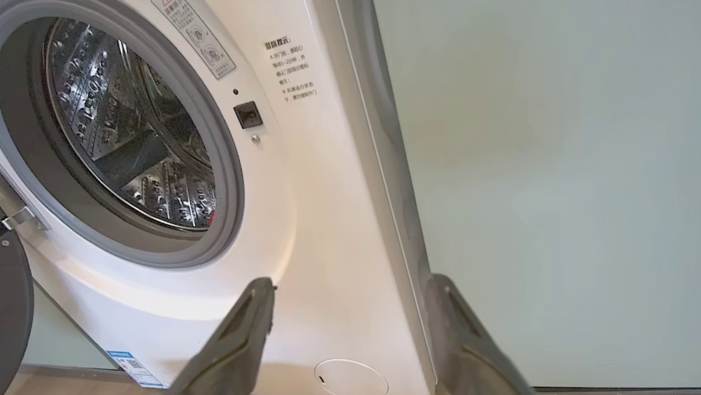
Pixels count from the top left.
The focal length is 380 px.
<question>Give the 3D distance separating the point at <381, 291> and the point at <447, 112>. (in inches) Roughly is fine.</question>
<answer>It comes to 8 inches.</answer>
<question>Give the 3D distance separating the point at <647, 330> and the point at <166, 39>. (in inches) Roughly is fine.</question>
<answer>It comes to 21 inches.</answer>
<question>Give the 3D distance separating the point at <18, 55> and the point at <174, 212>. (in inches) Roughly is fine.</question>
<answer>It comes to 13 inches.</answer>
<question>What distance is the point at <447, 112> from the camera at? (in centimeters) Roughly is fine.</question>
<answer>It's about 29 centimeters away.</answer>
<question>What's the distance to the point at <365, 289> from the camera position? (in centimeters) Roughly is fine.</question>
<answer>That's 41 centimeters.</answer>
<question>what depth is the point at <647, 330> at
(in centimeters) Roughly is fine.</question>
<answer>Roughly 36 centimeters from the viewpoint.</answer>
